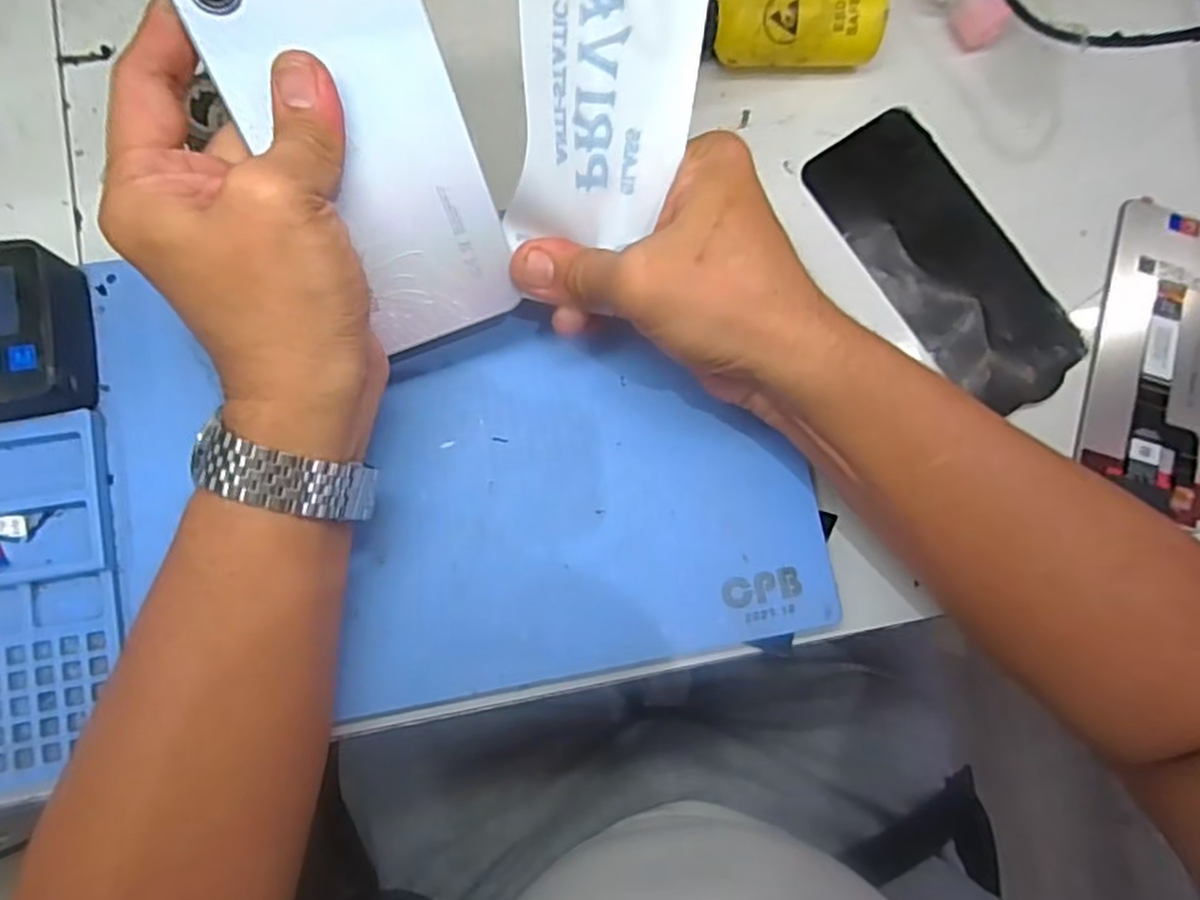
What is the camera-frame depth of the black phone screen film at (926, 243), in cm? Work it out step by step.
Edge pixels: (846, 135), (1048, 398)
Real span across the line of sight ≈ 16.6 cm
Apparent span = √((1048 - 846)² + (398 - 135)²) = 332 px
Focal length ≈ 720 px
Depth = focal length · real span / apparent span = 720 · 16.6 / 332 = 36.0 cm
